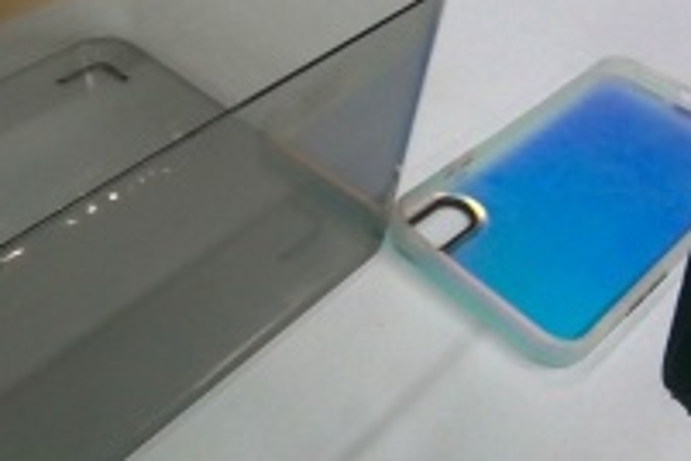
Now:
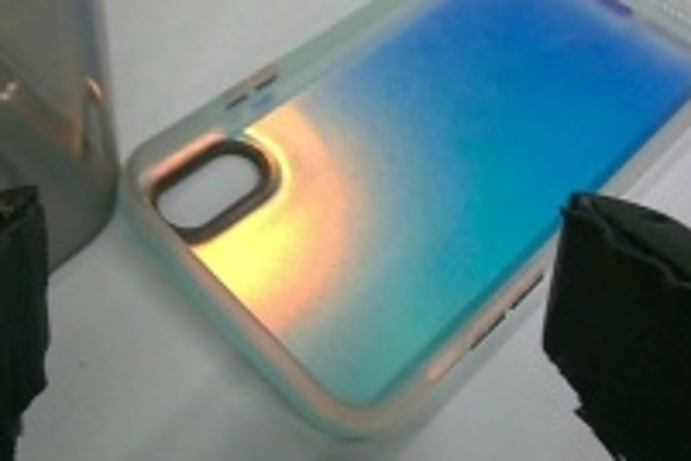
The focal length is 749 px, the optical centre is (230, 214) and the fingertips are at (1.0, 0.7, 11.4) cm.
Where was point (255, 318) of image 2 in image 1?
[487, 297]
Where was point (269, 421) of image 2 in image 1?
[503, 358]
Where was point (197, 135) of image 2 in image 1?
[430, 193]
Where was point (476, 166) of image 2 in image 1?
[611, 213]
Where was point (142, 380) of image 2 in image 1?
[421, 333]
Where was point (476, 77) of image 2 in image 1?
[601, 160]
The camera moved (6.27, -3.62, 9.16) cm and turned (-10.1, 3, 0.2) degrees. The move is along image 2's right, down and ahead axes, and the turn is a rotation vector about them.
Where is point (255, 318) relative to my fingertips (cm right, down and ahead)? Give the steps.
In image 1: (487, 297)
Lens distortion: small
Without the rotation = (487, 297) rotated by (10.1, -3, -0.2) degrees = (443, 163)
Parallax in x = 443 − 255 = 188 px
Pixels from centre = 443 − 230 = 213 px
Depth = (focal length × move right − pixels from centre × move ahead) ÷ parallax = (749 × 6.27 − 213 × 9.16) ÷ 188 = (4696.23 − 1951.08) ÷ 188 = 2745.15 ÷ 188 = 14.6 cm
Right of the camera = (x − centre x) × depth ÷ focal length = (255 − 230) × 14.6 ÷ 749 = 0.5 cm
Down from the camera = (y − centre y) × depth ÷ focal length = (318 − 214) × 14.6 ÷ 749 = 2.0 cm
From the fingertips = (right, down, depth) − fingertips = (0.5, 2.0, 14.6) − (1.0, 0.7, 11.4) = (-0.5, 1.3, 3.2) cm
Is that point where the fingertips would close? no
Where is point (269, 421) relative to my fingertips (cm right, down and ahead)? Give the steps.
In image 1: (503, 358)
Lens distortion: small
Without the rotation = (503, 358) rotated by (10.1, -3, -0.2) degrees = (455, 222)
Parallax in y = 222 − 421 = -199 px
Pixels from centre = 222 − 214 = 8 px
Depth = (focal length × move down − pixels from centre × move ahead) ÷ parallax = (749 × (-3.62) − 8 × 9.16) ÷ (-199) = (-2711.38 − 73.28) ÷ (-199) = -2784.66 ÷ (-199) = 14.0 cm
Right of the camera = (x − centre x) × depth ÷ focal length = (269 − 230) × 14.0 ÷ 749 = 0.7 cm
Down from the camera = (y − centre y) × depth ÷ focal length = (421 − 214) × 14.0 ÷ 749 = 3.9 cm
From the fingertips = (right, down, depth) − fingertips = (0.7, 3.9, 14.0) − (1.0, 0.7, 11.4) = (-0.3, 3.2, 2.6) cm
Is that point where the fingertips would close? no
